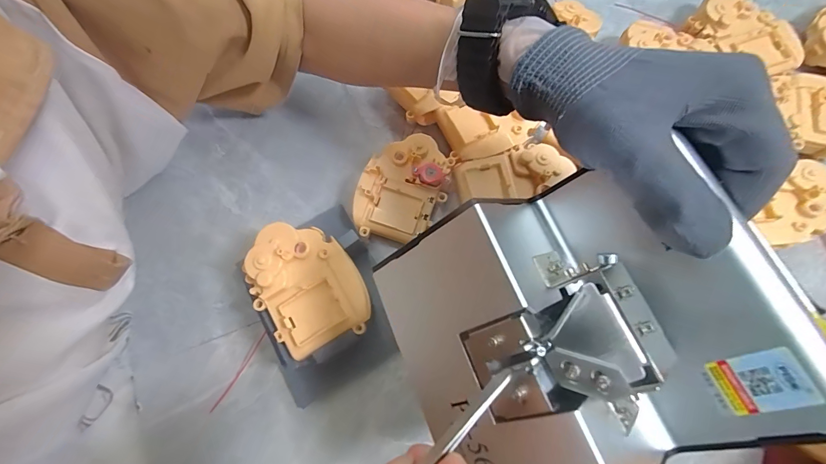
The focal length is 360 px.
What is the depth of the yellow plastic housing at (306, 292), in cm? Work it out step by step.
Edges: (275, 222), (329, 343)
Actual span ≈ 9.7 cm
Span in the image = √((329 − 275)² + (343 − 222)²) = 133 px
Depth = focal length × actual span ÷ span in the image = 360 × 9.7 ÷ 133 = 26.3 cm
